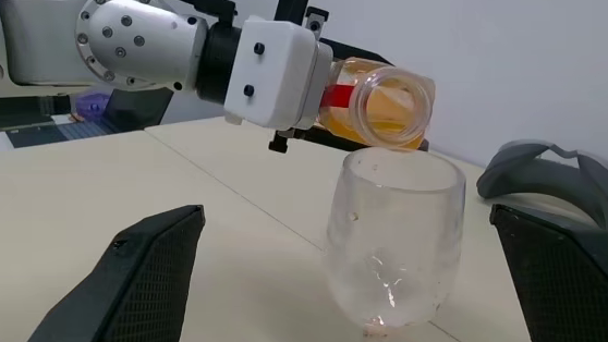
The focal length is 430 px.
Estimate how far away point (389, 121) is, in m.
0.21
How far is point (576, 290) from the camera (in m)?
0.07
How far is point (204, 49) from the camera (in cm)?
23.1
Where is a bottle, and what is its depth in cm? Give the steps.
Location: (380, 109)
Endpoints: (325, 91), (429, 118)
Apparent span = sqrt((429 - 325)**2 + (118 - 91)**2) = 107 px
Physical span ~ 5.3 cm
Depth = focal length * physical span / apparent span = 430 * 5.3 / 107 = 21.3 cm
